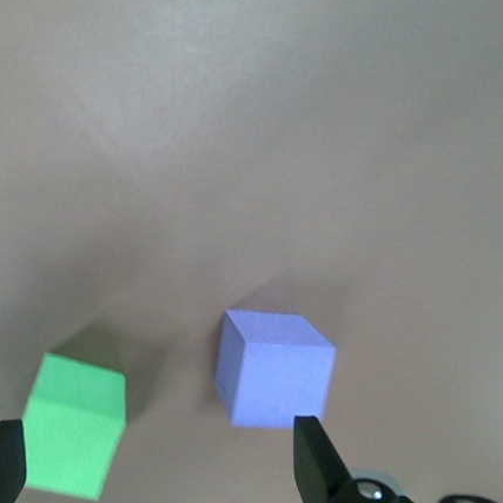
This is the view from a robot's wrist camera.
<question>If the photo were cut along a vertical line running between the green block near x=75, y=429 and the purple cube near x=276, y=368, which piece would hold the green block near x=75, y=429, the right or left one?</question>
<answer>left</answer>
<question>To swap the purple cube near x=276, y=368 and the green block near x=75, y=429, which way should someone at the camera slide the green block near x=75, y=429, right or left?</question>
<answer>right</answer>
